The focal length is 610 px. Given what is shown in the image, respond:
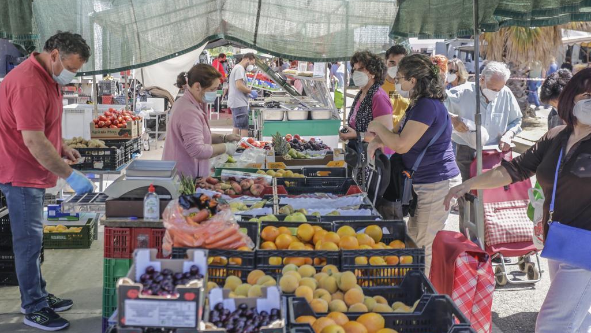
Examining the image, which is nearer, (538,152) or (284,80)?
(538,152)

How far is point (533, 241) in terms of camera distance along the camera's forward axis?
5.29m

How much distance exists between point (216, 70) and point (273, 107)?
7116 mm

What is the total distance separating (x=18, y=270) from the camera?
470 cm

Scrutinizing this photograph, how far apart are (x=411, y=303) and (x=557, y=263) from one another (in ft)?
3.52

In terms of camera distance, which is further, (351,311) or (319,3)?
(319,3)

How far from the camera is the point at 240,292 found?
2.66 meters

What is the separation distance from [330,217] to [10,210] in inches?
93.7

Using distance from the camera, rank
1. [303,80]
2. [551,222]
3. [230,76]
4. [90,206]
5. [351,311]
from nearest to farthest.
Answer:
[351,311] → [551,222] → [90,206] → [230,76] → [303,80]

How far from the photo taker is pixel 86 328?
490cm

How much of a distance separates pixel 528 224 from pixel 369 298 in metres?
3.33

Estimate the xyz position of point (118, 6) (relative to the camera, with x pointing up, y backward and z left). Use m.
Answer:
(1.64, -6.28, 1.81)

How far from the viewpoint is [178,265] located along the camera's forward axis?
7.17 ft

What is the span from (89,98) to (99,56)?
11.0 meters

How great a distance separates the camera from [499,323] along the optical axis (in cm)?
517

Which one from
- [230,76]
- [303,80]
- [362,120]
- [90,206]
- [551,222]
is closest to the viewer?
[551,222]

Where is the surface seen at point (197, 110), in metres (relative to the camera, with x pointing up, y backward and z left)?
(0.49, -5.34, 0.86)

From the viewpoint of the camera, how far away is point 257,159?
6.74 metres

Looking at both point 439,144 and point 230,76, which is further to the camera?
point 230,76

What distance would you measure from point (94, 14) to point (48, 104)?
2077 mm

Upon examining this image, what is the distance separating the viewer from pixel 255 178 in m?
5.29

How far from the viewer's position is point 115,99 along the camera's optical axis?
15188 millimetres

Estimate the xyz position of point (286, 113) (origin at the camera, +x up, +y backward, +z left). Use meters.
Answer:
(0.97, -11.07, 0.16)
